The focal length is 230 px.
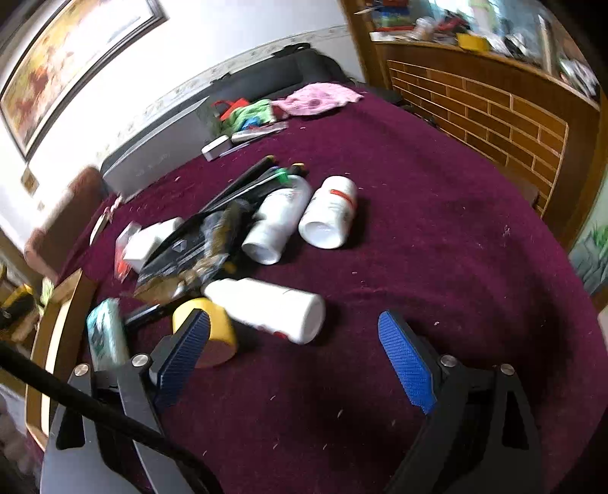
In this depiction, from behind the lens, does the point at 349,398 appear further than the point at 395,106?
No

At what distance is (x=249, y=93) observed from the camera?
1174 millimetres

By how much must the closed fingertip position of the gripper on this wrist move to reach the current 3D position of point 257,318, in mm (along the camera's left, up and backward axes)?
(22, -4, -5)

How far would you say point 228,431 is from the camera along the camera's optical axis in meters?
0.111

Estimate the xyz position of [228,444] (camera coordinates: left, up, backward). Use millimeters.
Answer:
(40, -122, -105)

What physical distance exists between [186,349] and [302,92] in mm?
458

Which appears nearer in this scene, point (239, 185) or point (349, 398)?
point (349, 398)

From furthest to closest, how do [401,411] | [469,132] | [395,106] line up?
[469,132] > [395,106] > [401,411]

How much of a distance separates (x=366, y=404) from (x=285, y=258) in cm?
12.3

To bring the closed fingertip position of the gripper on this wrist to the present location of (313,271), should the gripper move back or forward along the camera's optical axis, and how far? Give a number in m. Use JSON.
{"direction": "forward", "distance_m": 0.042}

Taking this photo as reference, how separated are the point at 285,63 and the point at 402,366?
1570mm

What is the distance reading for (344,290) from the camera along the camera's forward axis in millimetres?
153

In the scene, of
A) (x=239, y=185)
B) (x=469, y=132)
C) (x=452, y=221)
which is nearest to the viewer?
(x=452, y=221)

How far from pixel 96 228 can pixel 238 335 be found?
1.744 ft

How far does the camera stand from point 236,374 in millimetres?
138

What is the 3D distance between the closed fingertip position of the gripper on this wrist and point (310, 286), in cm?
3.8

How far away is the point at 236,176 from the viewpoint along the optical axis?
12.35 inches

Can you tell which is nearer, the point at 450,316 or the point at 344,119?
the point at 450,316

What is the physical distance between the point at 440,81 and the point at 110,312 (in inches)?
42.28

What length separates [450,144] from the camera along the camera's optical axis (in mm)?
199

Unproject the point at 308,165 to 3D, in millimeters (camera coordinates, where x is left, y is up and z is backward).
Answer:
(-20, 102, -268)

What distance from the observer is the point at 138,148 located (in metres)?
0.383

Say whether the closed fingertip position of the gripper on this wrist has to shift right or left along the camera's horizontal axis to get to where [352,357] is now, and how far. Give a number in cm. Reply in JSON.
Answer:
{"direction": "right", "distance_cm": 3.4}

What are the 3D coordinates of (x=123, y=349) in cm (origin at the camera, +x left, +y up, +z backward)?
(15.5, -9.1, -16.0)

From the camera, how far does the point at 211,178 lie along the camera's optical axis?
0.343m

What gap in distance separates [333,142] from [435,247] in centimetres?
20.6

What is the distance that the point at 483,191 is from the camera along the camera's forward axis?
15.0cm
